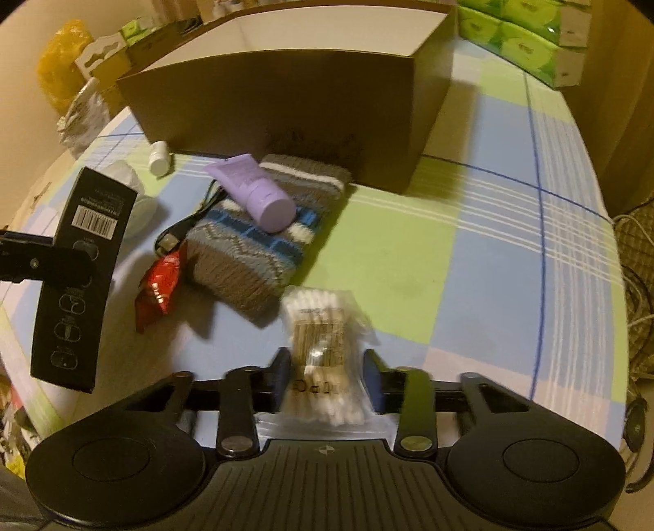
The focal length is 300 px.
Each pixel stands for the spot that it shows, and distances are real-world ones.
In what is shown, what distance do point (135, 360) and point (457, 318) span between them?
0.225m

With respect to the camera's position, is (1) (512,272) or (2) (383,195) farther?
(2) (383,195)

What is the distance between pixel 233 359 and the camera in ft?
0.595

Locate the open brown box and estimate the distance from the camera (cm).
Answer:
(287, 105), 19.8 cm

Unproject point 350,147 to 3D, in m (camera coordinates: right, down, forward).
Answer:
(0.018, -0.101, 0.211)

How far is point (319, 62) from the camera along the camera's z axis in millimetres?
155

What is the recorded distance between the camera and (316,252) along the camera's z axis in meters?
0.214

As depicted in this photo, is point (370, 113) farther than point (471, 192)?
No

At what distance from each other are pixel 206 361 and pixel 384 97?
0.202 meters

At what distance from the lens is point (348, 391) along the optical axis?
14.4 centimetres

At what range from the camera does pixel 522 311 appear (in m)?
0.169

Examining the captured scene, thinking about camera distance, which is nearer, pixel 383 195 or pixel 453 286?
pixel 453 286

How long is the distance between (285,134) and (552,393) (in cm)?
26.8

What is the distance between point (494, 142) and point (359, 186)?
15.7 centimetres

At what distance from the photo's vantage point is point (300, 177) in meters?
0.233

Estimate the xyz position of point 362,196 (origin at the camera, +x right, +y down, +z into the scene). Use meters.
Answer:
(0.029, -0.068, 0.235)

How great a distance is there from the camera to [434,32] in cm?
15.9

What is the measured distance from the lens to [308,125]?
20.9 centimetres
